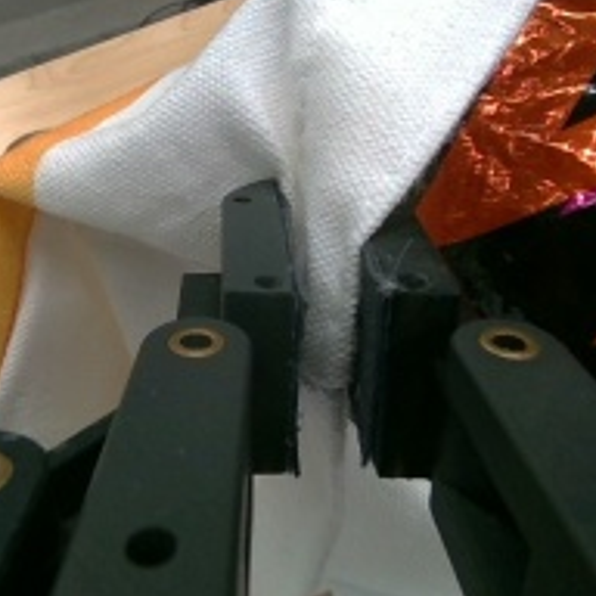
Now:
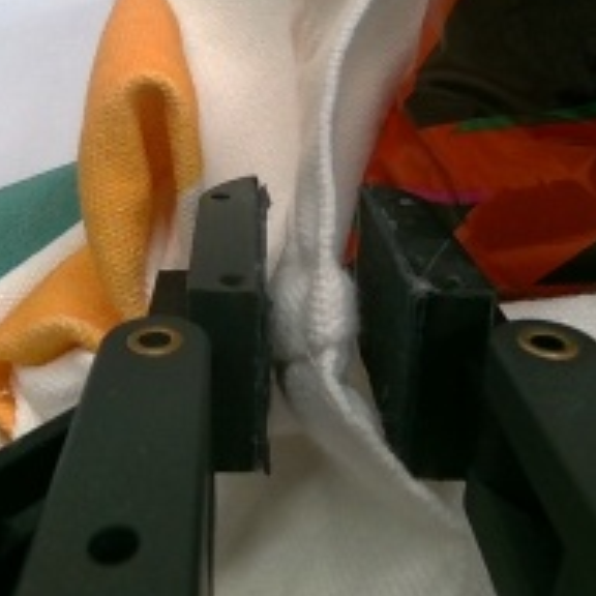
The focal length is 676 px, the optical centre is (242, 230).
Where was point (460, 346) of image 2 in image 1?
on the gripper
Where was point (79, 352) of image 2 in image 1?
out of view
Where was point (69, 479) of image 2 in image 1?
on the gripper
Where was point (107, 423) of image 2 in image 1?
on the gripper
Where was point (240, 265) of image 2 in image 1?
on the gripper
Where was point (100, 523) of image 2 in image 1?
on the gripper
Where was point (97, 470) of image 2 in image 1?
on the gripper
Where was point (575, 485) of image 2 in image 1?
on the gripper
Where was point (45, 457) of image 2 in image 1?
on the gripper
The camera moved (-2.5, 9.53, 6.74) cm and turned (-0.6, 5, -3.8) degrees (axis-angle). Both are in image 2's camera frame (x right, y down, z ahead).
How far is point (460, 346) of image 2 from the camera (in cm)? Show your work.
Same point in image 1: it moves with the camera, so can't triangulate
Depth ≈ 7.7 cm
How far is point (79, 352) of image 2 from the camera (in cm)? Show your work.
Same point in image 1: out of view, so can't triangulate
Depth ≈ 10.6 cm
